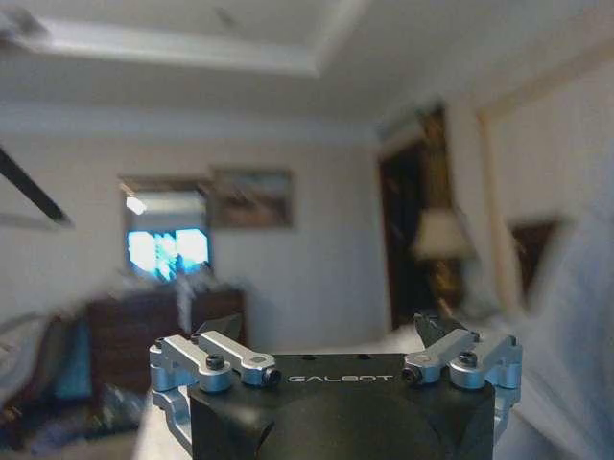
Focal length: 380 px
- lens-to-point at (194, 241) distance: 11.4 feet
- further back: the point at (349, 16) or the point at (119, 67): the point at (119, 67)
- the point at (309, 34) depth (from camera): 8.6 feet
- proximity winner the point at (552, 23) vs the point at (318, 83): the point at (552, 23)
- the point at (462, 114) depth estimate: 9.3 feet
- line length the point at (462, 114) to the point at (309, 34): 4.2 feet
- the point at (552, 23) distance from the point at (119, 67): 9.1 feet
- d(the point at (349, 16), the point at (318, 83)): 2.8 feet
